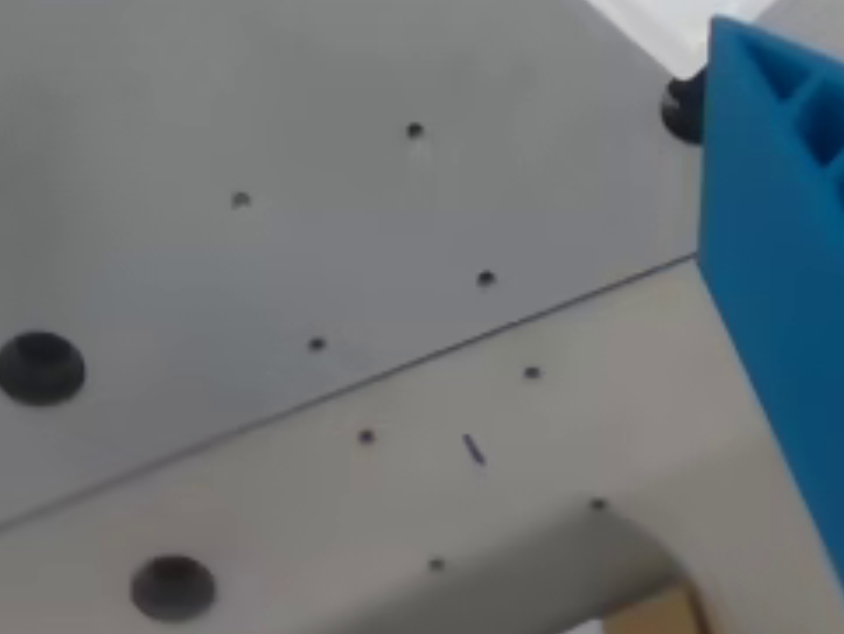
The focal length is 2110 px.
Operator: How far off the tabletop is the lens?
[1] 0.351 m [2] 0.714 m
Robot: 1
